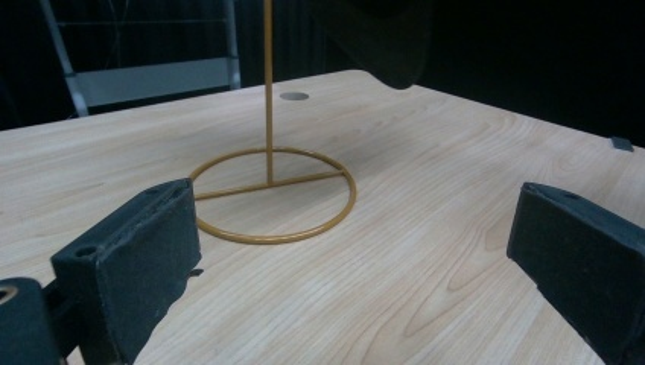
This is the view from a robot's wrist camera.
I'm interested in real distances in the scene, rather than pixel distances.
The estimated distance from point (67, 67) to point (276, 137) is 142.3 cm.
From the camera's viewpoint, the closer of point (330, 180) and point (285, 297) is point (285, 297).
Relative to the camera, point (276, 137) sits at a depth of 41.6 cm.
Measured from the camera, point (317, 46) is 252.7 cm away.
